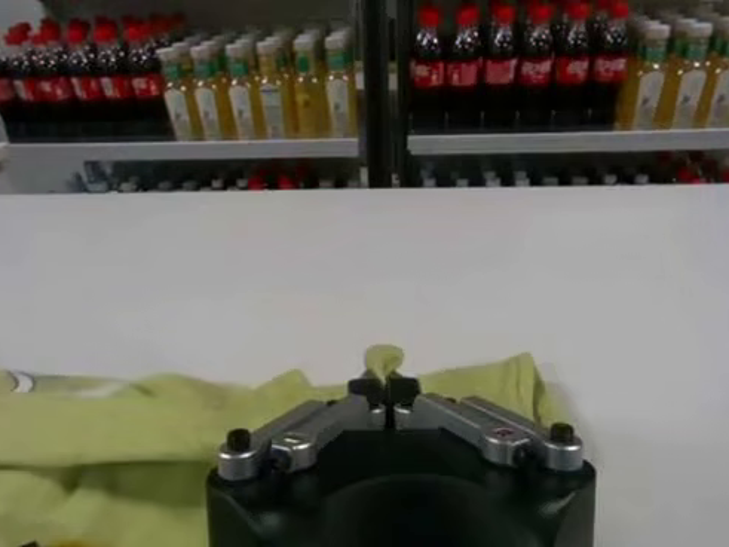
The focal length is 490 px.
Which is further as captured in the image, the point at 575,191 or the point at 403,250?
the point at 575,191

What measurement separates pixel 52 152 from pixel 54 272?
0.862 meters

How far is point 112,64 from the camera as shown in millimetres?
1063

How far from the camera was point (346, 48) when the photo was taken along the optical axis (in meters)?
1.013

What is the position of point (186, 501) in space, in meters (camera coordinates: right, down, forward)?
(-0.091, 0.117, 0.252)

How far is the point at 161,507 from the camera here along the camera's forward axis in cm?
24.1

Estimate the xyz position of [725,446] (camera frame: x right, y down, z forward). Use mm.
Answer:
(193, 92, 257)

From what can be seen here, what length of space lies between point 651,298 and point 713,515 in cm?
18.7

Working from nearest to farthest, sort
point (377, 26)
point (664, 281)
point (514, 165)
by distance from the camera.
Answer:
point (664, 281), point (377, 26), point (514, 165)

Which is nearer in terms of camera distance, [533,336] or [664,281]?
[533,336]

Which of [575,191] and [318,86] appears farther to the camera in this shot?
[318,86]

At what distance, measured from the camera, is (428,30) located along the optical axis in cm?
95.7

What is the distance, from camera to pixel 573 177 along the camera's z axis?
3.868ft

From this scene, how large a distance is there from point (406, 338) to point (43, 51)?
1148mm

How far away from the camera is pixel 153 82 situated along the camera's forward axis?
106.9 centimetres

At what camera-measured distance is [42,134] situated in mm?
1154

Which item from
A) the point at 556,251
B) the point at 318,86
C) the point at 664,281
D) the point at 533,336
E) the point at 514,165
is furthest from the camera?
the point at 514,165

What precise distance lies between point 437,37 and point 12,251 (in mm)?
812

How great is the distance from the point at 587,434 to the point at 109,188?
1316mm

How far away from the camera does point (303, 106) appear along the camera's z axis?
106.0 centimetres

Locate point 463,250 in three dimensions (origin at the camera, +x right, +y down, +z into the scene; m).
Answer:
(0.092, -0.021, 0.456)

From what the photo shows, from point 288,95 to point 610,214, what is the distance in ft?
2.511

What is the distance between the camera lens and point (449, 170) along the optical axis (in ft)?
4.228
